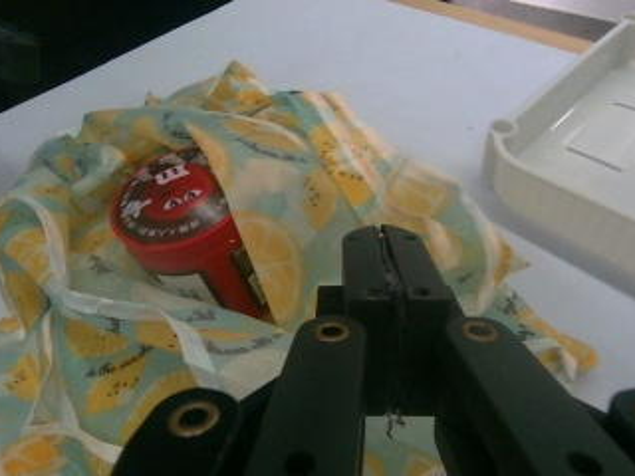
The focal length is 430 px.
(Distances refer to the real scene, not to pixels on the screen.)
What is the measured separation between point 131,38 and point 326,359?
4.390 feet

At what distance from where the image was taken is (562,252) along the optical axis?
0.227 meters

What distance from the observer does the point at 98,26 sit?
1.114 meters

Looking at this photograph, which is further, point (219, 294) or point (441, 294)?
point (219, 294)

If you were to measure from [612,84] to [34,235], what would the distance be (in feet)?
1.261

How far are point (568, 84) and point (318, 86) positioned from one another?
19.2cm

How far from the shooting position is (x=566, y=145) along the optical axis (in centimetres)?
27.4

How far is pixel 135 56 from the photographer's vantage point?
1.497 ft

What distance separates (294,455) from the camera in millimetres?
48

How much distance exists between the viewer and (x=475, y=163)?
281 mm

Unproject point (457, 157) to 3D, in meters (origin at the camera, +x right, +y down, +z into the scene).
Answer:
(0.095, -0.054, 0.287)

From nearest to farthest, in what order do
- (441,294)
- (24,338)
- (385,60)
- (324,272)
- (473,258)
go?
(441,294) < (473,258) < (324,272) < (24,338) < (385,60)

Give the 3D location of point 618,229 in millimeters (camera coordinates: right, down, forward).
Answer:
(145, -4, 198)

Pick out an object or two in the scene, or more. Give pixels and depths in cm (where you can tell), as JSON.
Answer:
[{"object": "tray", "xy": [578, 187]}, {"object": "can", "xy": [183, 233], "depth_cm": 18.1}]

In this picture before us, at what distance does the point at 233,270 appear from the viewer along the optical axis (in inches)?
7.85

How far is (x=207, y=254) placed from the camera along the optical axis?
186mm

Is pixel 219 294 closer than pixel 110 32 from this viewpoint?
Yes

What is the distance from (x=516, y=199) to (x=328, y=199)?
4.49 inches
